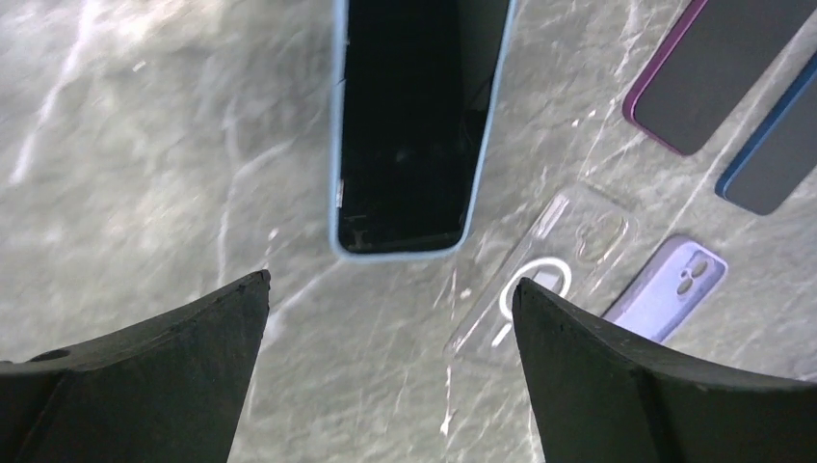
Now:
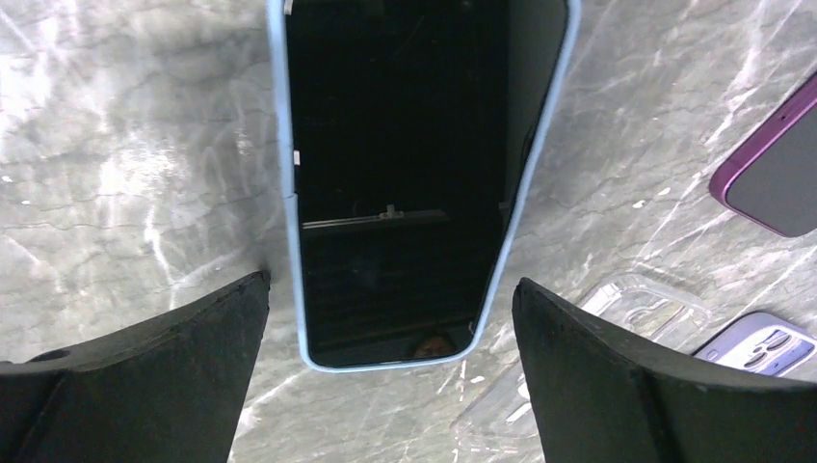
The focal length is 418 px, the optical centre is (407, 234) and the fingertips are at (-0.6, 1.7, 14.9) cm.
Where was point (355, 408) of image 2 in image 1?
[364, 320]
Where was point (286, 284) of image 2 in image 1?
[322, 176]
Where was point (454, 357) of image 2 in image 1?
[447, 251]
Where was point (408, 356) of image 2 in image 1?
[413, 247]
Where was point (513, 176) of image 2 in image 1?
[474, 94]
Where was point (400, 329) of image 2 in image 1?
[409, 220]
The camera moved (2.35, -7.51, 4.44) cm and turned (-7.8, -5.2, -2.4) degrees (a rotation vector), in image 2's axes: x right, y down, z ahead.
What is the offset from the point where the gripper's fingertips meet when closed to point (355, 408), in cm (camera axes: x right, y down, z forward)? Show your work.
Match in image 1: (364, 320)
Lens distortion: small
Corrected for the turn = (364, 320) rotated by (7.8, 5.2, 2.4) degrees = (400, 261)
Disparity in y = 261 - 408 = -147 px
Pixels from centre = 261 - 234 = 27 px
Depth = (focal length · move down - pixels from centre · move ahead) / disparity = (418 · (-7.51) - 27 · 4.44) / (-147) = (-3139.18 - 119.88) / (-147) = -3259.06 / (-147) = 22.2 cm
Right of the camera = (x - centre x) · depth / focal length = (355 - 407) · 22.2 / 418 = -2.8 cm
Down from the camera = (y - centre y) · depth / focal length = (408 - 234) · 22.2 / 418 = 9.2 cm
From the fingertips = (right, down, depth) - fingertips = (-2.8, 9.2, 22.2) - (-0.6, 1.7, 14.9) = (-2.2, 7.5, 7.3) cm
Would closing now pinch that exact spot? no
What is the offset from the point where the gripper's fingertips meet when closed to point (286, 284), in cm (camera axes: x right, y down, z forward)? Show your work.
Match in image 1: (322, 176)
Lens distortion: small
Corrected for the turn = (322, 176) rotated by (7.8, 5.2, 2.4) degrees = (363, 115)
Disparity in y = 115 - 284 = -169 px
Pixels from centre = 115 - 234 = -119 px
Depth = (focal length · move down - pixels from centre · move ahead) / disparity = (418 · (-7.51) - (-119) · 4.44) / (-169) = (-3139.18 - (-528.36)) / (-169) = -2610.82 / (-169) = 15.4 cm
Right of the camera = (x - centre x) · depth / focal length = (286 - 407) · 15.4 / 418 = -4.5 cm
Down from the camera = (y - centre y) · depth / focal length = (284 - 234) · 15.4 / 418 = 1.8 cm
From the fingertips = (right, down, depth) - fingertips = (-4.5, 1.8, 15.4) - (-0.6, 1.7, 14.9) = (-3.9, 0.1, 0.5) cm
Would closing now pinch that exact spot? maybe
